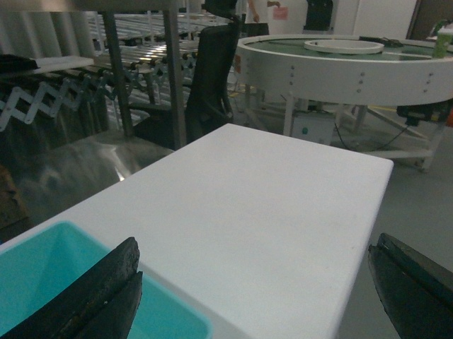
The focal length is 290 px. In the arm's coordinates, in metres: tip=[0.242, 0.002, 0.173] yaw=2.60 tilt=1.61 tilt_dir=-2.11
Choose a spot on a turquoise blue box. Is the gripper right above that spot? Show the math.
Turquoise blue box: pixel (42, 276)
Spot straight below the gripper: below the image
Gap right in the image ≈ -0.232 m
Gap up in the image ≈ 0.162 m
Image right, in the arm's axes = (cos(yaw), sin(yaw)) = (cos(2.60), sin(2.60)) = (-0.857, 0.516)
Image up, in the arm's axes = (-sin(yaw), cos(yaw)) = (-0.516, -0.857)
Move = gap right · image right + gap up · image up = -0.232 · (-0.857, 0.516) + 0.162 · (-0.516, -0.857) = (0.115, -0.259) m
Goal = tip + move = (0.242, 0.002) + (0.115, -0.259) = (0.357, -0.257) m
Distance to move = √(0.115² + (-0.259)²) = 0.283 m
Lined up (within 0.02 m)? 0.283 ≥ 0.02, so no
